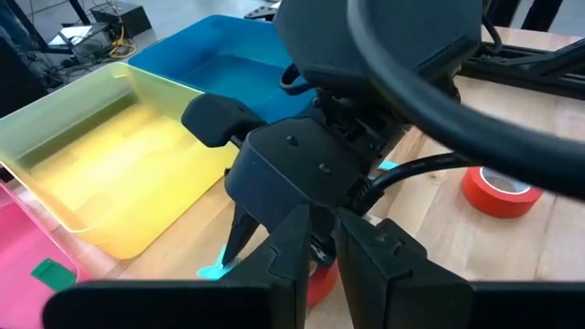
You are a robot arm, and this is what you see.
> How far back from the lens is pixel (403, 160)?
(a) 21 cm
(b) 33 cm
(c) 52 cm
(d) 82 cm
b
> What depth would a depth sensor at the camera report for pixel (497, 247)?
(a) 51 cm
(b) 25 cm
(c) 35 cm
b
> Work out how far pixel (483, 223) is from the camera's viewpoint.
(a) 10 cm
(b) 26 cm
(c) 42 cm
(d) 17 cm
b
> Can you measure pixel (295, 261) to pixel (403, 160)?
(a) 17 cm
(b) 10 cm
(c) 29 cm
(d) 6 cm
c
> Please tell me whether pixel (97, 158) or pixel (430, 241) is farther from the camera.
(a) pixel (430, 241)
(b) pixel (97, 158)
b
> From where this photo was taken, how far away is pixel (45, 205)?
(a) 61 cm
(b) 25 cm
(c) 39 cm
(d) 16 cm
b
